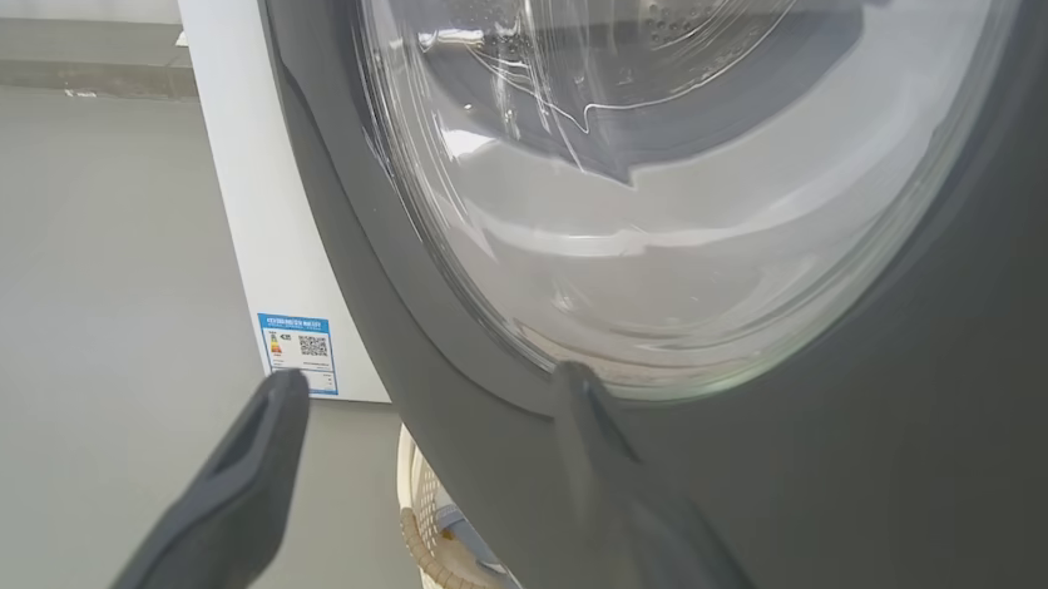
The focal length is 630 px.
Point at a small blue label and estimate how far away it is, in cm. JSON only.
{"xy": [295, 335], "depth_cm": 56.5}
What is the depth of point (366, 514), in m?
0.549
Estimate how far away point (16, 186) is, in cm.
92.9
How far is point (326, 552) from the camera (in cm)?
52.3
